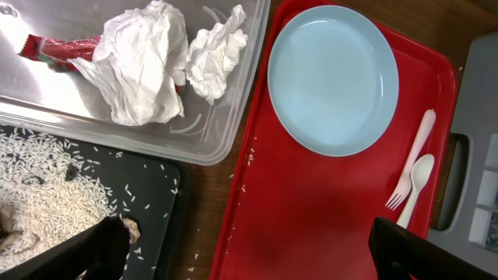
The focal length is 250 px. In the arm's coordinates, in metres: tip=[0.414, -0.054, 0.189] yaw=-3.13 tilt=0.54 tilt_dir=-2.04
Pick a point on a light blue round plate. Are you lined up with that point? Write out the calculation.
Light blue round plate: pixel (332, 69)
Spot straight below the gripper: (201, 173)
Error right in the image ~ 0.166 m
Error up in the image ~ 0.131 m
Image right, in the arm's axes = (cos(yaw), sin(yaw)) = (cos(-3.13), sin(-3.13)) = (-1.000, -0.012)
Image up, in the arm's axes = (-sin(yaw), cos(yaw)) = (0.012, -1.000)
Move = error right * image right + error up * image up = 0.166 * (-1.000, -0.012) + 0.131 * (0.012, -1.000) = (-0.164, -0.133) m
New position = tip + move = (0.414, -0.054) + (-0.164, -0.133) = (0.250, -0.187) m
Length of the move = sqrt((-0.164)**2 + (-0.133)**2) = 0.211 m
Lined up (within 0.02 m)? 0.211 >= 0.02, so no
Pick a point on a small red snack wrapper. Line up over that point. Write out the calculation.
Small red snack wrapper: pixel (50, 50)
Spot straight below the gripper: (201, 173)
Error right in the image ~ -0.138 m
Error up in the image ~ 0.116 m
Image right, in the arm's axes = (cos(yaw), sin(yaw)) = (cos(-3.13), sin(-3.13)) = (-1.000, -0.012)
Image up, in the arm's axes = (-sin(yaw), cos(yaw)) = (0.012, -1.000)
Move = error right * image right + error up * image up = -0.138 * (-1.000, -0.012) + 0.116 * (0.012, -1.000) = (0.139, -0.114) m
New position = tip + move = (0.414, -0.054) + (0.139, -0.114) = (0.553, -0.168) m
Length of the move = sqrt(0.139**2 + (-0.114)**2) = 0.180 m
Lined up to begin with (within 0.02 m)? 0.180 >= 0.02, so no
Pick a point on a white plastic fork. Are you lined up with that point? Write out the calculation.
White plastic fork: pixel (403, 187)
Spot straight below the gripper: (201, 173)
Error right in the image ~ 0.278 m
Error up in the image ~ -0.025 m
Image right, in the arm's axes = (cos(yaw), sin(yaw)) = (cos(-3.13), sin(-3.13)) = (-1.000, -0.012)
Image up, in the arm's axes = (-sin(yaw), cos(yaw)) = (0.012, -1.000)
Move = error right * image right + error up * image up = 0.278 * (-1.000, -0.012) + (-0.025) * (0.012, -1.000) = (-0.278, 0.022) m
New position = tip + move = (0.414, -0.054) + (-0.278, 0.022) = (0.136, -0.032) m
Length of the move = sqrt((-0.278)**2 + 0.022**2) = 0.279 m
Lined up (within 0.02 m)? 0.279 >= 0.02, so no
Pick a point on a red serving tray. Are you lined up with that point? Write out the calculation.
Red serving tray: pixel (296, 226)
Spot straight below the gripper: (201, 173)
Error right in the image ~ 0.118 m
Error up in the image ~ -0.070 m
Image right, in the arm's axes = (cos(yaw), sin(yaw)) = (cos(-3.13), sin(-3.13)) = (-1.000, -0.012)
Image up, in the arm's axes = (-sin(yaw), cos(yaw)) = (0.012, -1.000)
Move = error right * image right + error up * image up = 0.118 * (-1.000, -0.012) + (-0.070) * (0.012, -1.000) = (-0.119, 0.069) m
New position = tip + move = (0.414, -0.054) + (-0.119, 0.069) = (0.295, 0.015) m
Length of the move = sqrt((-0.119)**2 + 0.069**2) = 0.138 m
Lined up (within 0.02 m)? 0.138 >= 0.02, so no
